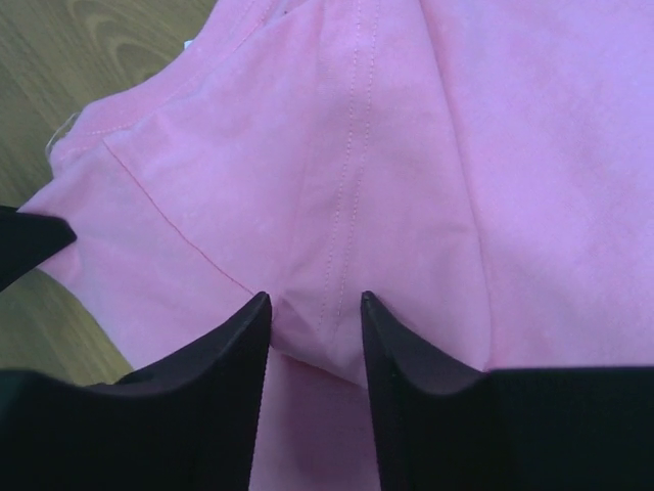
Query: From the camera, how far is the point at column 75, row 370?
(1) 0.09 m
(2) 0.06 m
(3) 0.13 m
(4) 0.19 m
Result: 4
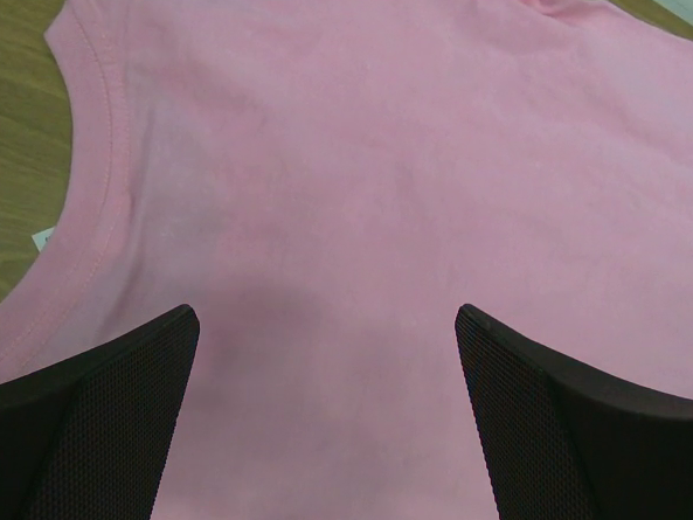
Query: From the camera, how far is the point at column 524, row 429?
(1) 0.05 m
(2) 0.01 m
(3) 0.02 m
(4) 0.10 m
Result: 4
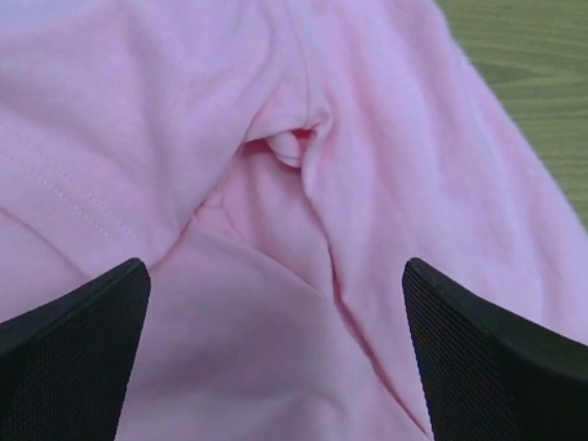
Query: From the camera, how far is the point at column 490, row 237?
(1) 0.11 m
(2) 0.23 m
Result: 2
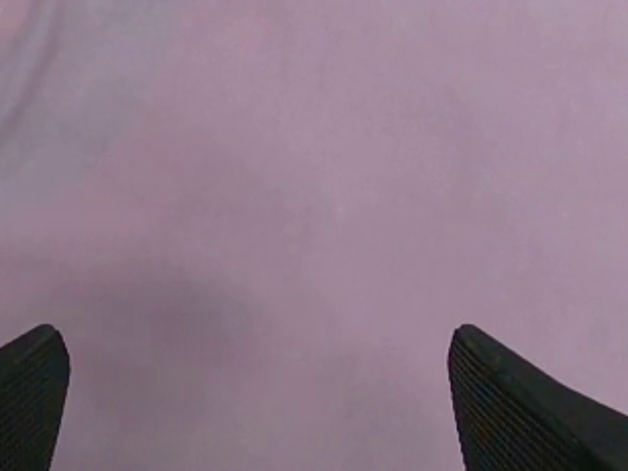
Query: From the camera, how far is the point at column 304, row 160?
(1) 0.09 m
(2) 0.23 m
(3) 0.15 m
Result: 2
